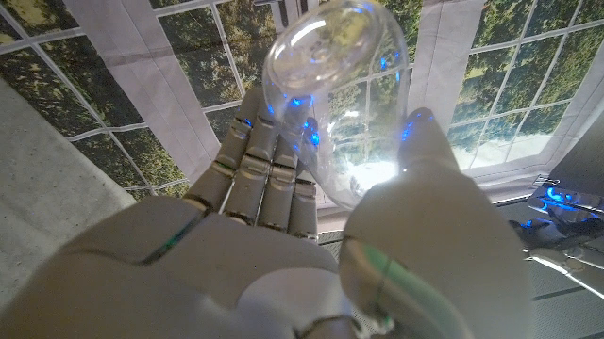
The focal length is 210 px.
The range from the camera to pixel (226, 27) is 45.0 centimeters.
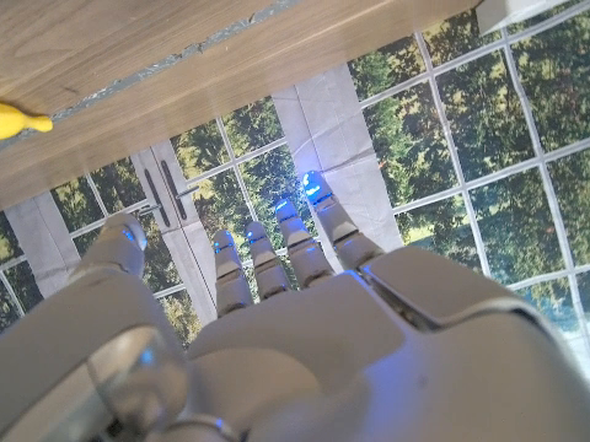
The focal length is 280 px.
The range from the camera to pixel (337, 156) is 54.1 centimeters.
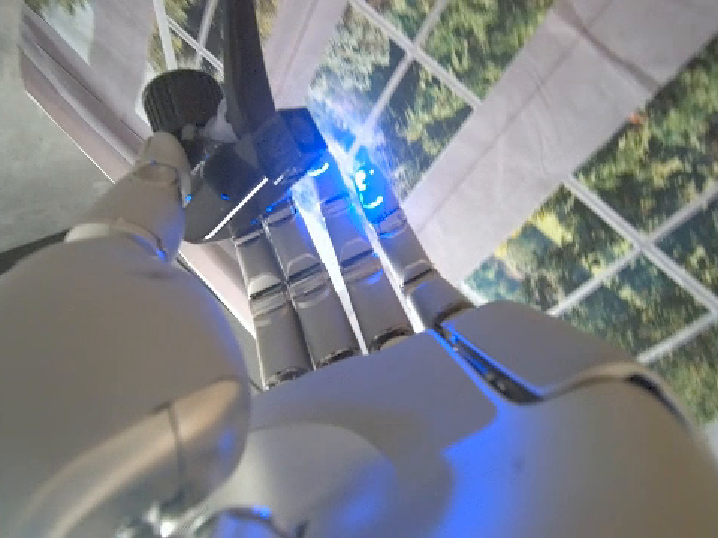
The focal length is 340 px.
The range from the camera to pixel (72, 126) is 74.4 centimeters.
